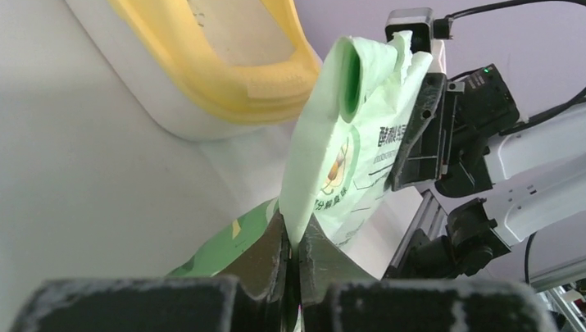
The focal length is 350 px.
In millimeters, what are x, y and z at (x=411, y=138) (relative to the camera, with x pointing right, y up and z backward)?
(101, 23, -299)

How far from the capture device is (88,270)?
0.250 m

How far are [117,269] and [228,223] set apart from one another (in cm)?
12.1

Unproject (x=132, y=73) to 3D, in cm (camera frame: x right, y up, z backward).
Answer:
(-15.8, 9.1, -34.9)

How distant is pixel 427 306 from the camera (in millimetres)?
32

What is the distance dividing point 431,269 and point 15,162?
541mm

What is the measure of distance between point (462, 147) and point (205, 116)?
0.288 m

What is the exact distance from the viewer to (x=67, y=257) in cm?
24.6

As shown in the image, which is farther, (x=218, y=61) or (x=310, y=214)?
(x=218, y=61)

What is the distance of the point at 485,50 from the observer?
733 millimetres

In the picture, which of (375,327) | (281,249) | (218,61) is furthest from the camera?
(218,61)

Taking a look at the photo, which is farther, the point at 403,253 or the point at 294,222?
the point at 403,253

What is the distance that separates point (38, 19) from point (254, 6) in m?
0.281

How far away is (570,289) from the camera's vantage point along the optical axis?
3.730 feet

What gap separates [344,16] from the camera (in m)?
0.854

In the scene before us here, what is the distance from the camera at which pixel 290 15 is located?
500 mm

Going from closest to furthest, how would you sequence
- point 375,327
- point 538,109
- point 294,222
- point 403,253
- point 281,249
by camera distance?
1. point 375,327
2. point 281,249
3. point 294,222
4. point 403,253
5. point 538,109

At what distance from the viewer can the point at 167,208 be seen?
1.065ft

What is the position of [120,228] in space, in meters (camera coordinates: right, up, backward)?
(-0.139, -0.050, -0.284)

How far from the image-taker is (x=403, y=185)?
0.301 meters

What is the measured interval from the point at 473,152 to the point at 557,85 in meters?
0.458

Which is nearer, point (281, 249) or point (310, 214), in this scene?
point (281, 249)

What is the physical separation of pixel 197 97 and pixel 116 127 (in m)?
0.090
